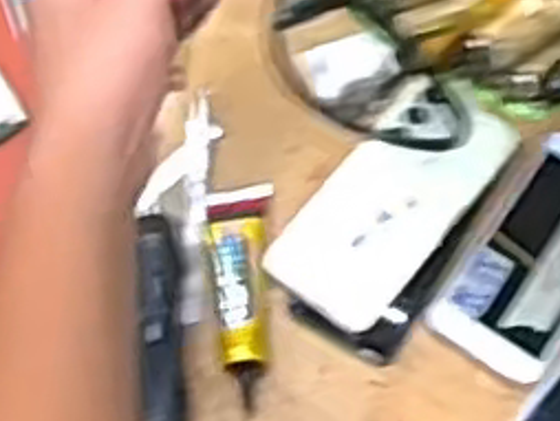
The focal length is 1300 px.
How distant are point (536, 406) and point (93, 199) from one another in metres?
0.359

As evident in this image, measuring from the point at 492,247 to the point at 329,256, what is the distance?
0.100 m

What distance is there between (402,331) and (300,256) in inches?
3.00

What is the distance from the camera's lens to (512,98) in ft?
1.528

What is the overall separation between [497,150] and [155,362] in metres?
0.246

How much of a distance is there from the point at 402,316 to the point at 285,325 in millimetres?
70

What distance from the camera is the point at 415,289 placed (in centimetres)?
78.2

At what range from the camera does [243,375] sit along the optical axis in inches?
30.24

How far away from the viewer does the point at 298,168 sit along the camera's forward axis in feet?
2.657

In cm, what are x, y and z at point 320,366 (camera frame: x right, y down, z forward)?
(2.4, 9.3, 77.1)

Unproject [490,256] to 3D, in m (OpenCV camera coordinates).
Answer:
(0.128, 0.028, 0.784)

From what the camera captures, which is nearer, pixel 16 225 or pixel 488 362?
pixel 16 225

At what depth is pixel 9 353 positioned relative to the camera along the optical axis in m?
0.452

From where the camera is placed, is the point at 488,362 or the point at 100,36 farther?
the point at 488,362

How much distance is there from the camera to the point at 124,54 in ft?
1.774

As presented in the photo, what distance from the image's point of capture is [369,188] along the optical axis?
0.794m

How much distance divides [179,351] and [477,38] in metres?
0.358

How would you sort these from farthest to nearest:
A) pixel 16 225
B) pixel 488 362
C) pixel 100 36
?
pixel 488 362 > pixel 100 36 > pixel 16 225

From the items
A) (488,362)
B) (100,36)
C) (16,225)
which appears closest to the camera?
(16,225)

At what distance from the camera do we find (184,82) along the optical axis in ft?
2.741

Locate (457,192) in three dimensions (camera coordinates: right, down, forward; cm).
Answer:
(10.9, -1.1, 79.2)

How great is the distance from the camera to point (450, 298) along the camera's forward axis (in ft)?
2.554
